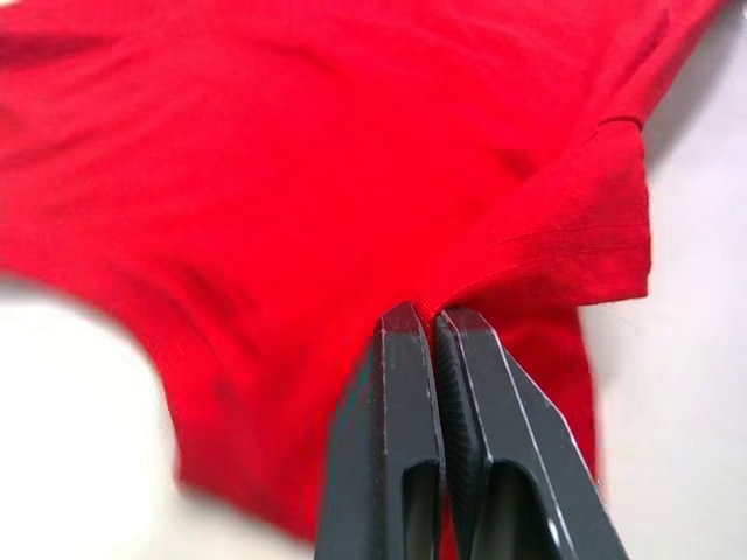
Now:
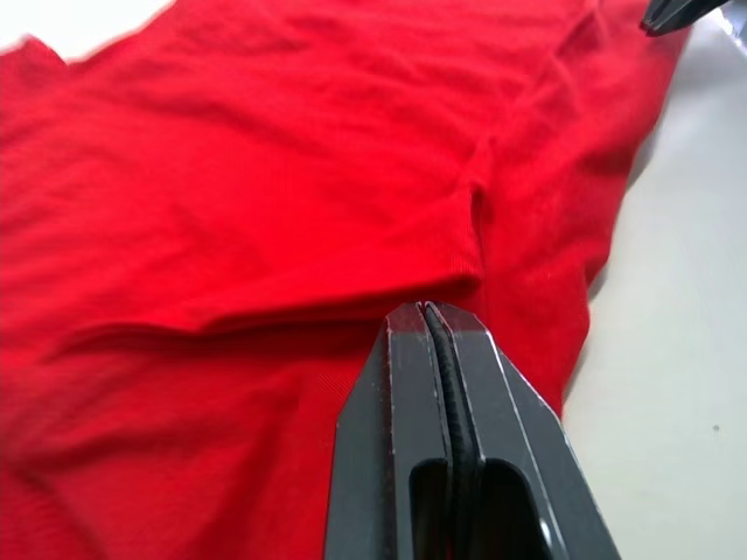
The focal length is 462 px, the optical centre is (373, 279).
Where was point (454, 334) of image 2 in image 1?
on the gripper
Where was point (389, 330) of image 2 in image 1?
on the gripper
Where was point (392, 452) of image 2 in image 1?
on the gripper
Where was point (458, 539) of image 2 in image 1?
on the gripper
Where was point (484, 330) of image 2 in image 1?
on the gripper
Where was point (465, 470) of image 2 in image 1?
on the gripper
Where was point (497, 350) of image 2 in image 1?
on the gripper
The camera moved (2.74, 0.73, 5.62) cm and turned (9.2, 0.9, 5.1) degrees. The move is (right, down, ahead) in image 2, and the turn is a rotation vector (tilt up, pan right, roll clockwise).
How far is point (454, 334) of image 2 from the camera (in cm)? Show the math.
In image 1: it moves with the camera, so can't triangulate
Depth by eye ~ 7.4 cm
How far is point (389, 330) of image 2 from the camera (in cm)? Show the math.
In image 1: it moves with the camera, so can't triangulate
Depth by eye ~ 7.5 cm
